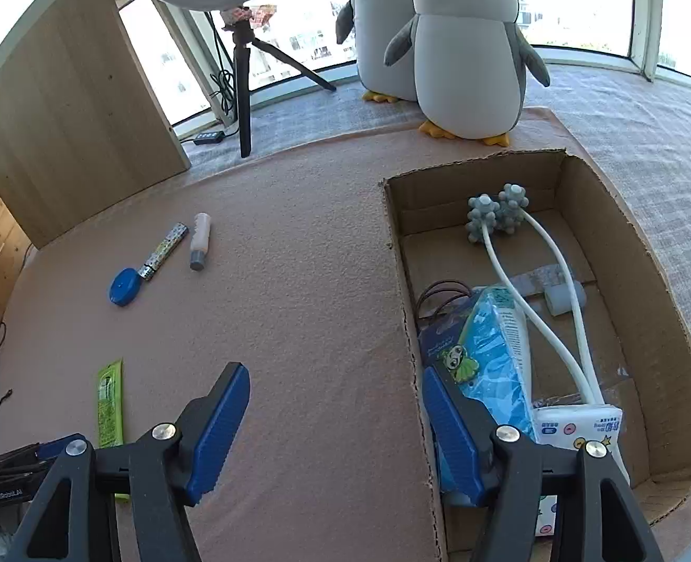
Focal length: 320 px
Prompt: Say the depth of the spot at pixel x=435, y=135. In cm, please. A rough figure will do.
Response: Roughly 34 centimeters.

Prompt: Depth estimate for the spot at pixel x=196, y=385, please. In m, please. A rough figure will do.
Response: Approximately 0.25 meters.

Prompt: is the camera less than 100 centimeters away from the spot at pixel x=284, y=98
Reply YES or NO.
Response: YES

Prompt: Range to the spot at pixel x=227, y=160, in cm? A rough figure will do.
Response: The depth is 43 centimeters.

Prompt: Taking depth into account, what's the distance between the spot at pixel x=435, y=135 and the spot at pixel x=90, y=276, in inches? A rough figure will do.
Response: About 21 inches apart.

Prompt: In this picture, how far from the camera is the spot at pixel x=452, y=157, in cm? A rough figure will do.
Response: The camera is 32 centimeters from the spot at pixel x=452, y=157.

